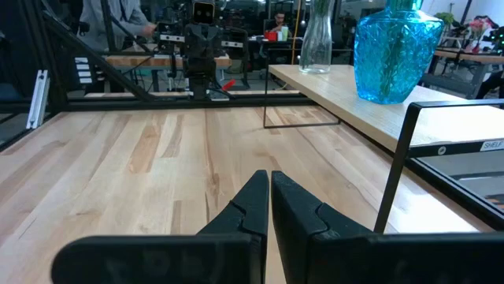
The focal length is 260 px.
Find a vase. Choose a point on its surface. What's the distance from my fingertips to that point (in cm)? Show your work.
Where the fingertips would meet: at (275, 183), depth ≈ 10.9 cm
Vase: at (398, 35), depth ≈ 26.7 cm
Forward = object depth − fingertip depth = 26.7 − 10.9 = 15.8 cm
Right of the fingertips ≈ 14.5 cm
Down from the fingertips ≈ -12.7 cm
Straight-line distance = √(forward² + right² + down²) = √(15.8² + 14.5² + (-12.7)²) = 24.9 cm
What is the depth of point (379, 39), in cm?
28.2
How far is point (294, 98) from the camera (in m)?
0.79
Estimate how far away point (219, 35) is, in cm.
53.0
